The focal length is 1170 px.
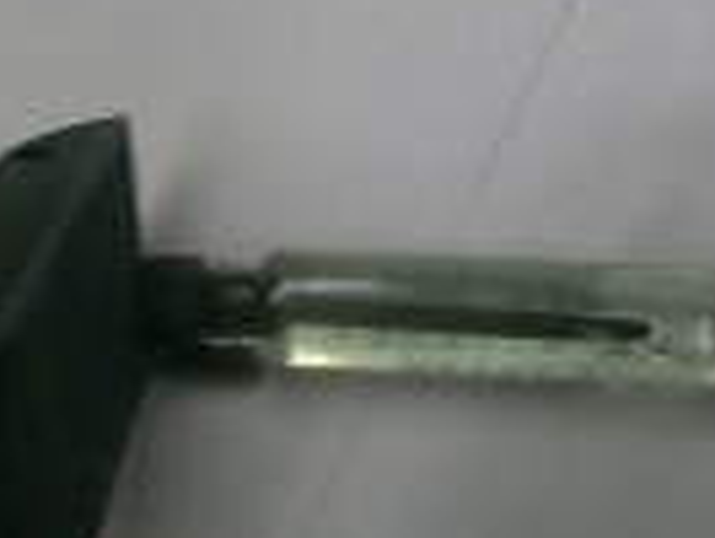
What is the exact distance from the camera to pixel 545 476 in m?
0.106

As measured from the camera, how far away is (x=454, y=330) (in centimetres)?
10.3

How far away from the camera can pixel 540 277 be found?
104 millimetres

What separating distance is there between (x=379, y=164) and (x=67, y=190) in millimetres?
37

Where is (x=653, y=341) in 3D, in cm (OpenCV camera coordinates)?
(2.6, 0.7, 10.3)

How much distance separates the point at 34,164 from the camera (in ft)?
0.294

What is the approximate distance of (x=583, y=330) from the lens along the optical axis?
0.102 meters

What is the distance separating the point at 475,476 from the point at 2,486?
1.87 inches

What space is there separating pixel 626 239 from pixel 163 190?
4.4 centimetres

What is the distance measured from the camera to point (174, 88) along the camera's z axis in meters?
0.115

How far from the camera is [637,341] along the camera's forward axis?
103 millimetres

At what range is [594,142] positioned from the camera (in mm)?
114

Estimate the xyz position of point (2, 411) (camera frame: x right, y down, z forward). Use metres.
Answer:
(-0.021, 0.009, 0.070)

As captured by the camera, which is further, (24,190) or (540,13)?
(540,13)

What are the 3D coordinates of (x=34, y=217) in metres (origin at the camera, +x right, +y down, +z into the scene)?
(-0.022, -0.003, 0.081)

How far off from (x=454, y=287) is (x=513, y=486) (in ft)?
0.063

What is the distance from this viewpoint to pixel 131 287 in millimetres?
96

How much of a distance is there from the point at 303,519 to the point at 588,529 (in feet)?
0.085
